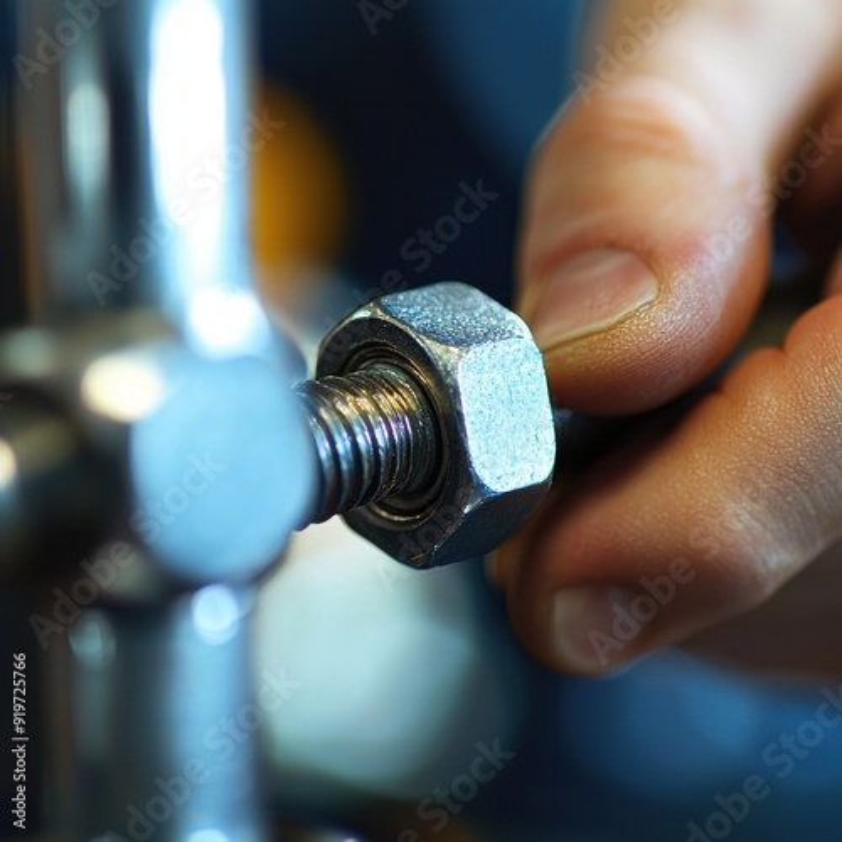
The bolt thread @ (369, 436) is approximately 12 millimeters in width.
The bolt thread @ (369, 436) sits 141 millimeters from the camera.
The bolt @ (431, 425) lies at roughly 147 millimeters from the camera.
The bolt @ (431, 425) measures 20 millimeters across.
